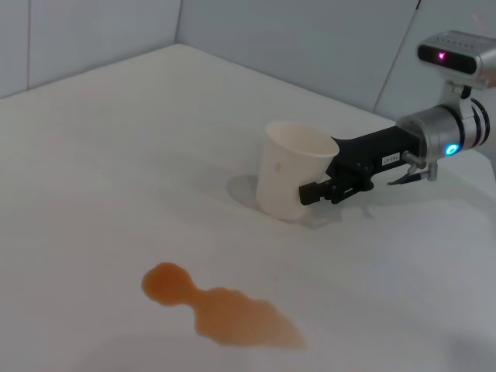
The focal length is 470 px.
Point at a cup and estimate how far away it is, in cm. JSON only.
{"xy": [289, 173], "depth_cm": 43.9}
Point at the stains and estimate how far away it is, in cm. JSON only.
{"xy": [220, 307], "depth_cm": 35.5}
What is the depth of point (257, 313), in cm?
35.9
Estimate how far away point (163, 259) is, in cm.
38.3
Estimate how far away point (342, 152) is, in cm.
46.8
